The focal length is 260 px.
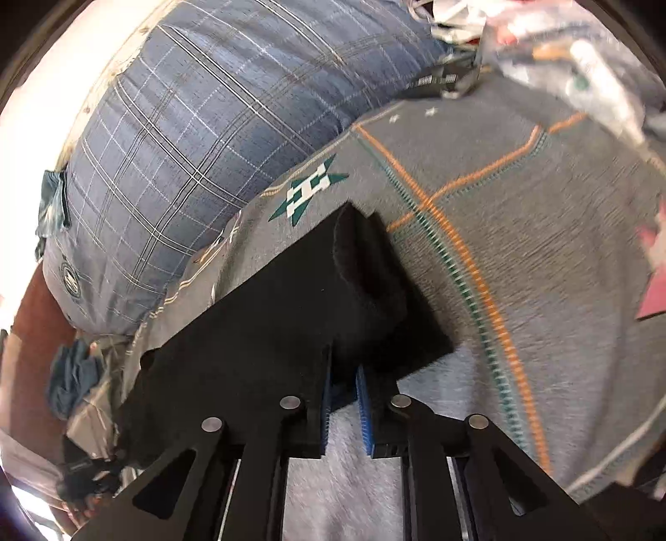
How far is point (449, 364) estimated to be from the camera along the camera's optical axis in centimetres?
12.4

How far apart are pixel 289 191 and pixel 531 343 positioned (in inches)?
11.56

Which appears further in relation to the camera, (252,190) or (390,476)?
(252,190)

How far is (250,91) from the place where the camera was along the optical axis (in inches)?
11.82

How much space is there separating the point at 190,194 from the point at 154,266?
0.652ft

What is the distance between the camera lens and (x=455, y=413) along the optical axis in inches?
4.48

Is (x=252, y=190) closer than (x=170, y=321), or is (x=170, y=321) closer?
(x=170, y=321)

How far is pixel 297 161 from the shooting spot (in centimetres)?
38.9

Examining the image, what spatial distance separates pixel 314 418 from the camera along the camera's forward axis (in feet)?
0.234

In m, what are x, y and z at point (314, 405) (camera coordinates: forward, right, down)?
(0.075, -0.008, 0.038)

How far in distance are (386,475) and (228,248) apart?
1.011 ft

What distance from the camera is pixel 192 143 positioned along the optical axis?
336 mm

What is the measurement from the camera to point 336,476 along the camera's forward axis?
13.4cm

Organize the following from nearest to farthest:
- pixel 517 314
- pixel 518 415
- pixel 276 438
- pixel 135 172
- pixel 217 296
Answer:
1. pixel 276 438
2. pixel 518 415
3. pixel 517 314
4. pixel 217 296
5. pixel 135 172

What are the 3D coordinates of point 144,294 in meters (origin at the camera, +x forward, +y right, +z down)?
(0.496, -0.475, 0.023)

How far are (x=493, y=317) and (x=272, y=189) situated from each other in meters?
0.322

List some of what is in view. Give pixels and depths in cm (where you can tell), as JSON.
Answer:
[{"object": "pants", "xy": [271, 316]}, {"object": "blanket", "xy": [541, 233], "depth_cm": 11.6}]

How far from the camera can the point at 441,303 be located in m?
0.138
